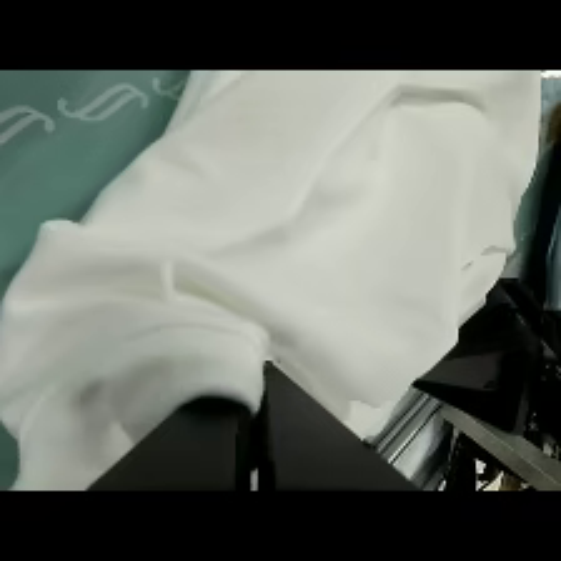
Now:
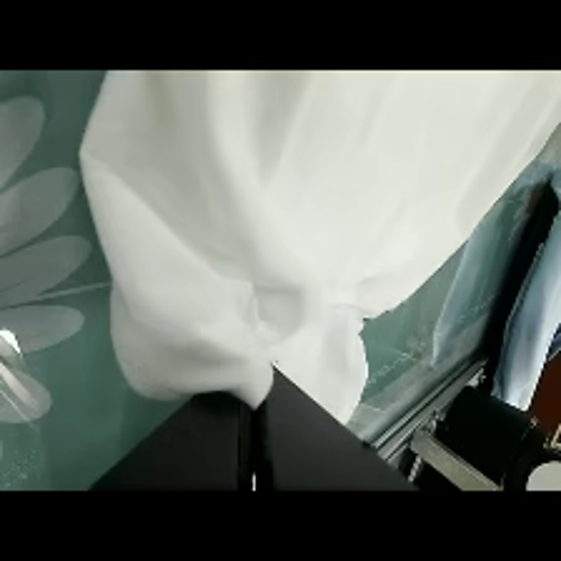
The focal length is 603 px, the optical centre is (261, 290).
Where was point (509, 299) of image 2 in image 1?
[545, 229]
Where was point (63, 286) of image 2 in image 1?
out of view
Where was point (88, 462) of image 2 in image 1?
out of view
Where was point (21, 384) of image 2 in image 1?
out of view
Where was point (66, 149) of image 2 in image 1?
out of view
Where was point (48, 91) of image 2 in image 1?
out of view
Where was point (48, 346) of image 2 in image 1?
out of view
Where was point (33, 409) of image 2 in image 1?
out of view
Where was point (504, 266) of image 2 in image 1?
[528, 204]
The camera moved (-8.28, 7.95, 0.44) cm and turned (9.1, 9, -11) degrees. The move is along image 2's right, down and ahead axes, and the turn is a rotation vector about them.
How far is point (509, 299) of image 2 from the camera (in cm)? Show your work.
In image 1: (545, 229)
Lens distortion: small
Without the rotation = (545, 229) rotated by (-9.1, -9, 11) degrees = (435, 369)
Disparity in x = 435 - 509 = -74 px
Pixels from centre = 435 - 261 = 174 px
Depth = (focal length * move right - pixels from centre * move ahead) / disparity = (603 * (-8.28) - 174 * 0.44) / (-74) = (-4992.84 - 76.56) / (-74) = -5069.4 / (-74) = 68.5 cm
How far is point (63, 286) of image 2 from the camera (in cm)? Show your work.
In image 1: out of view, so can't triangulate
Estimated depth: about 15.7 cm
